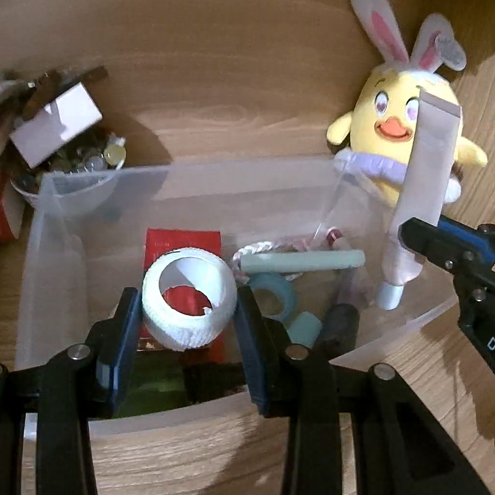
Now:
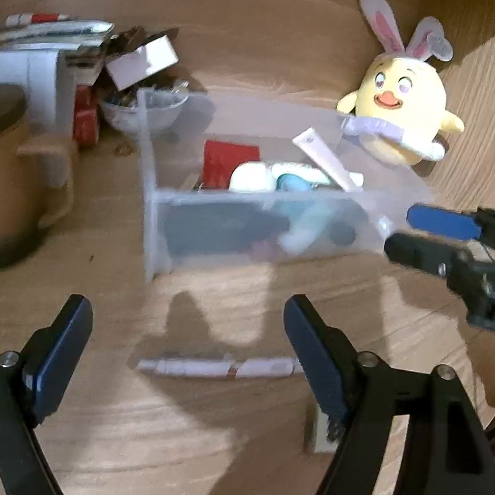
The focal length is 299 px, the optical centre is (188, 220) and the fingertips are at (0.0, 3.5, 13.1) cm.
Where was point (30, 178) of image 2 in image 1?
out of view
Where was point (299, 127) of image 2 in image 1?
[277, 188]
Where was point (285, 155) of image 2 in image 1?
[260, 221]
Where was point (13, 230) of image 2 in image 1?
out of view
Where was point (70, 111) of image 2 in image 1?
out of view
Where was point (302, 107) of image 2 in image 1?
[277, 161]
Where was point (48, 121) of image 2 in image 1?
out of view
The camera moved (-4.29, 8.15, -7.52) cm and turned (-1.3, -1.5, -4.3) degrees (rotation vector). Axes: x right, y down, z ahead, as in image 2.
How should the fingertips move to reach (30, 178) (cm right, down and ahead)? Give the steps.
In image 1: out of view, so can't triangulate
Depth by eye ≈ 17.5 cm
Right of the camera ≈ -10.4 cm
Down from the camera ≈ -2.8 cm
From the fingertips = (right, down, depth) - fingertips = (-10.4, -2.8, 17.5) - (0.0, 3.5, 13.1) = (-10.4, -6.3, 4.4) cm
Is that point where the fingertips would close? no
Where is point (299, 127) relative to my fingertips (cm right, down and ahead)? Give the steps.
In image 1: (277, 188)
Lens distortion: too large to triangulate
Depth by eye ≈ 31.6 cm
Right of the camera ≈ 12.9 cm
Down from the camera ≈ -10.7 cm
From the fingertips = (right, down, depth) - fingertips = (12.9, -10.7, 31.6) - (0.0, 3.5, 13.1) = (12.9, -14.2, 18.5) cm
Is that point where the fingertips would close? no
